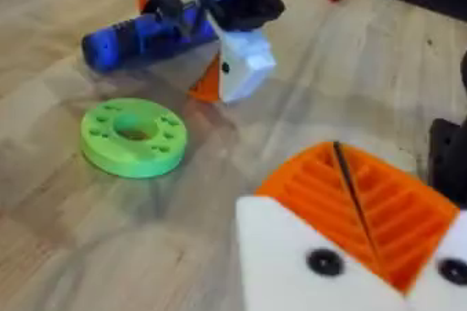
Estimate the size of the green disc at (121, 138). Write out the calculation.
Actual size ≈ 8.5 cm
Edge pixels: (81, 138), (186, 138)
Size in the image = 186 − 81 = 105 px
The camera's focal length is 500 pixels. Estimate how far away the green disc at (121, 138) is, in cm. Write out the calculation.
Depth = focal length × actual size / size in the image = 500 × 8.5 / 105 = 40.5 cm
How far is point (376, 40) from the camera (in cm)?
72.4
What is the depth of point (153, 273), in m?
0.332
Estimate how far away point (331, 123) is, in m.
0.525
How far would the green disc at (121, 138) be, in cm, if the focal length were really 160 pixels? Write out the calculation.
Depth = focal length × actual size / size in the image = 160 × 8.5 / 105 = 13.0 cm
